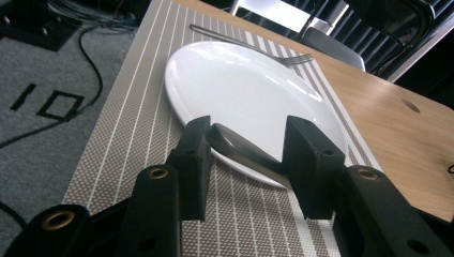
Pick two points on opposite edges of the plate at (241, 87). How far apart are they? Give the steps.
True size: about 19.9 cm
Edges: (166, 67), (343, 134)
Apparent size = sqrt((343 - 166)^2 + (134 - 67)^2) = 189 px
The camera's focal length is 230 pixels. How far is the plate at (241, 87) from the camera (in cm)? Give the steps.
Depth = focal length * true size / apparent size = 230 * 19.9 / 189 = 24.2 cm
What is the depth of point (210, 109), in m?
0.221
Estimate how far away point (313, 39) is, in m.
1.172
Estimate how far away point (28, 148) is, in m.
0.738
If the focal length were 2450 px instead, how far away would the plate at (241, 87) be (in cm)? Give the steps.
Depth = focal length * true size / apparent size = 2450 * 19.9 / 189 = 258.0 cm
